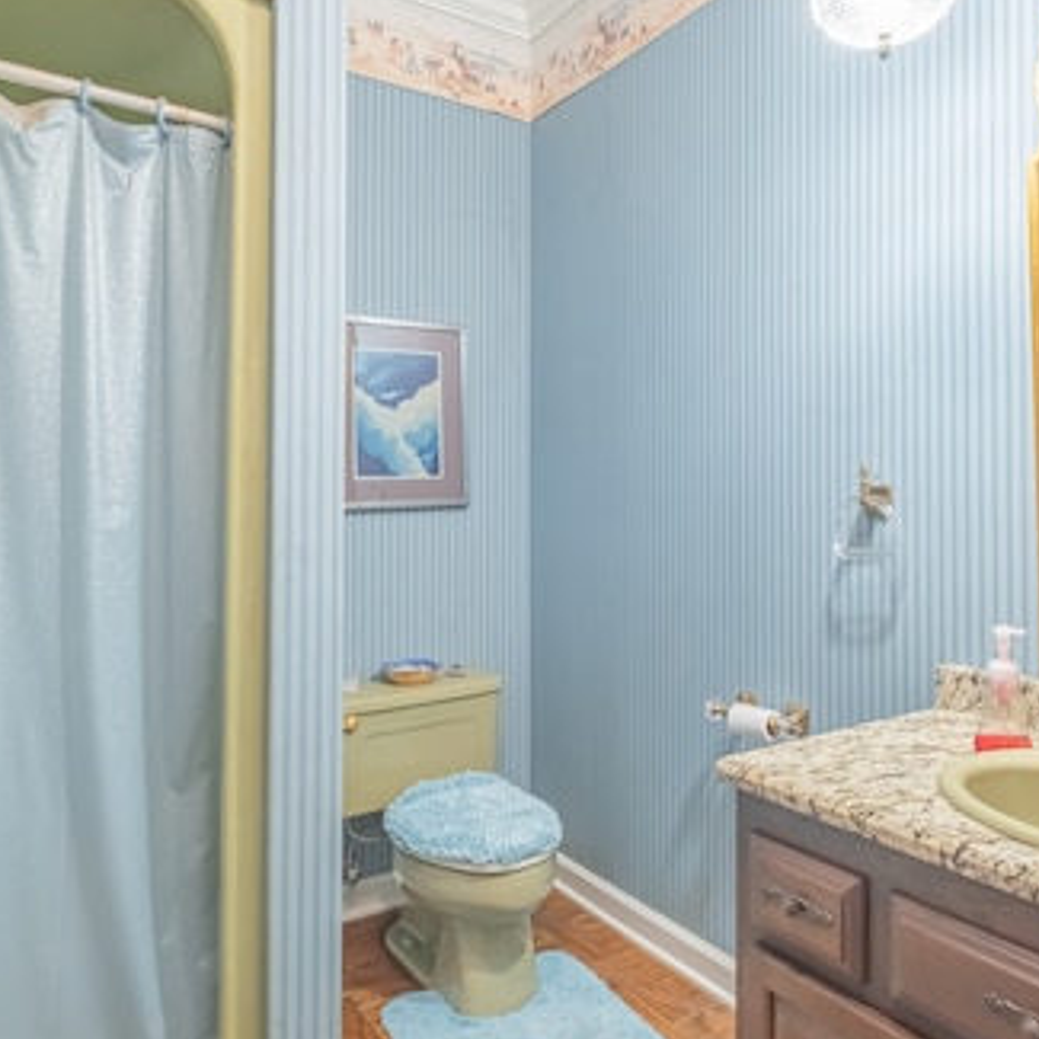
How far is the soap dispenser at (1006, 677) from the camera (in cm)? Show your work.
Edge pixels: (1000, 624), (1003, 731)
Real span ≈ 17.7 cm
Apparent span = √((1003 - 1000)² + (731 - 624)²) = 107 px
Focal length ≈ 850 px
Distance from the camera = focal length × real span / apparent span = 850 × 17.7 / 107 = 140.6 cm
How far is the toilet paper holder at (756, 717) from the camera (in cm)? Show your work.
Edge pixels: (703, 709), (809, 726)
Real span ≈ 23.7 cm
Apparent span = √((809 - 703)² + (726 - 709)²) = 107 px
Distance from the camera = focal length × real span / apparent span = 850 × 23.7 / 107 = 188.3 cm
